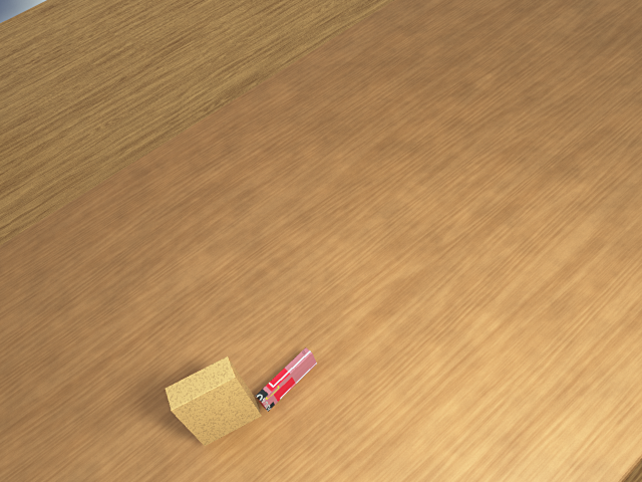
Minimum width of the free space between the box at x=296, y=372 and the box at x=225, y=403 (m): 0.005
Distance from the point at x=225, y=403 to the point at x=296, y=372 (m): 0.100
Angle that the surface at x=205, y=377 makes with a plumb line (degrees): 90
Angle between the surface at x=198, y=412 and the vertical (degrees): 0
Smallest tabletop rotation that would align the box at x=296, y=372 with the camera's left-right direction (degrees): 44
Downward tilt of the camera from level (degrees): 47
